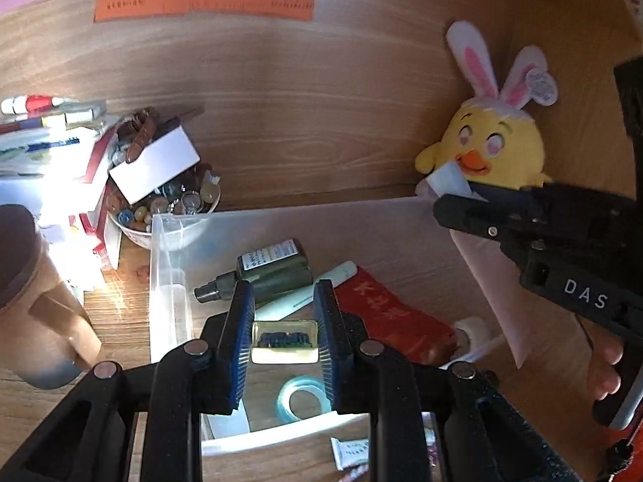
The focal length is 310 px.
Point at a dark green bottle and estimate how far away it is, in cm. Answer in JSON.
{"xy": [275, 269], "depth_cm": 22.3}
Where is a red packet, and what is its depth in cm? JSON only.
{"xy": [424, 339], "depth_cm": 20.4}
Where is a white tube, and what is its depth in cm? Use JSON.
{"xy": [289, 303], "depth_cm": 23.3}
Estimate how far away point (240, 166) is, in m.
0.337
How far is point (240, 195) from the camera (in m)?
0.359
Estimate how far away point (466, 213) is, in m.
0.137
